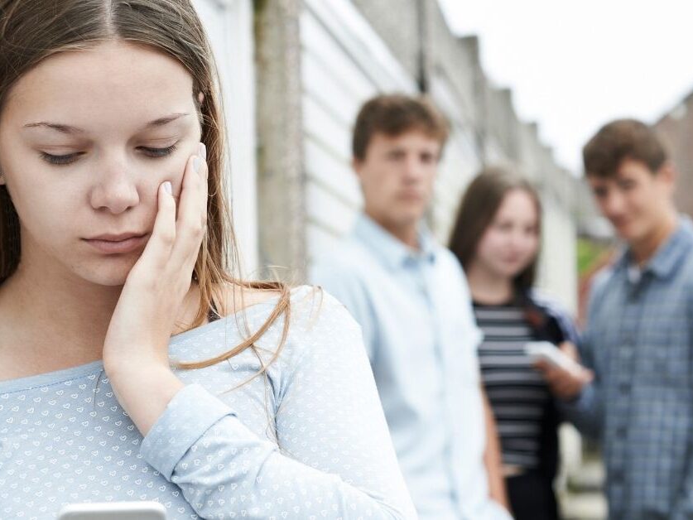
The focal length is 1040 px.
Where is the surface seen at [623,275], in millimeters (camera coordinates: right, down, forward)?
(1152, 64, 4382)

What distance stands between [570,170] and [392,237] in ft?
75.4

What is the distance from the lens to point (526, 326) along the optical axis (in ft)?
14.1

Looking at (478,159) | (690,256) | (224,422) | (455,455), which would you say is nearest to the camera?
(224,422)

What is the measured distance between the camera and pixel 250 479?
1251 millimetres

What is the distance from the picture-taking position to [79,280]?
4.92ft

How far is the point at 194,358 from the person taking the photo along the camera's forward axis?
4.68 ft

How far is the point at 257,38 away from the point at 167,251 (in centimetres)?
248

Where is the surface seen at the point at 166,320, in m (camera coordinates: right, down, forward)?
(-0.24, 0.08, 1.39)

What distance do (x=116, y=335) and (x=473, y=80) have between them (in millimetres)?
9302

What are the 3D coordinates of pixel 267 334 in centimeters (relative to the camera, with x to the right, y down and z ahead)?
(-11, 10, 144)

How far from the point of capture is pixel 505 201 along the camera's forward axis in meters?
4.37

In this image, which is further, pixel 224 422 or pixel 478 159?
pixel 478 159

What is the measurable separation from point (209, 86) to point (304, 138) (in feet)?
8.14

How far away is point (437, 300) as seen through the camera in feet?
11.2

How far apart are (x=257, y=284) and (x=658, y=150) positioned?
10.1 feet

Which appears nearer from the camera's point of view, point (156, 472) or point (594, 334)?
point (156, 472)

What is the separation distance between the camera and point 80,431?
1354mm

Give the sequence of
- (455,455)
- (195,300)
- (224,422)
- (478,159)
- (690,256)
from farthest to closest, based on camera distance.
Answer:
(478,159)
(690,256)
(455,455)
(195,300)
(224,422)

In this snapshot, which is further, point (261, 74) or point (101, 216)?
point (261, 74)

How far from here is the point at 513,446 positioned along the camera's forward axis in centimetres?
414

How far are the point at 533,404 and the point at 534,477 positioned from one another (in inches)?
11.3

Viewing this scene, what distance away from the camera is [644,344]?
406cm
